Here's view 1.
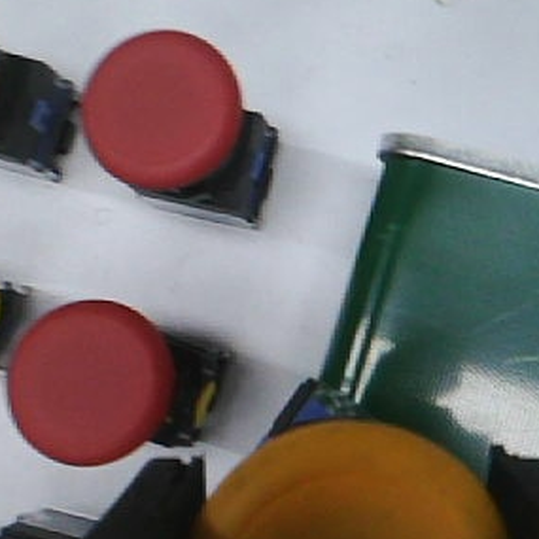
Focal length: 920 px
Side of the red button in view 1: left.
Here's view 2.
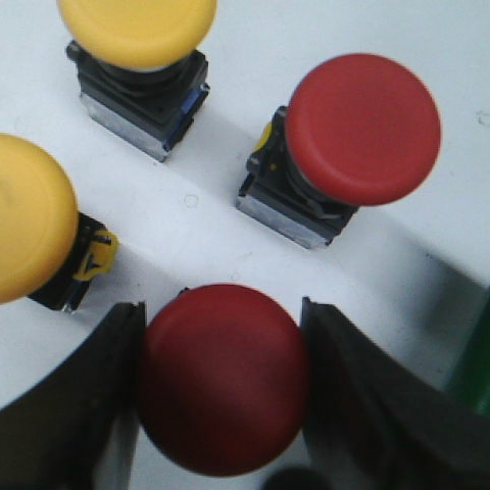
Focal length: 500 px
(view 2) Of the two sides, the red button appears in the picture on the right.
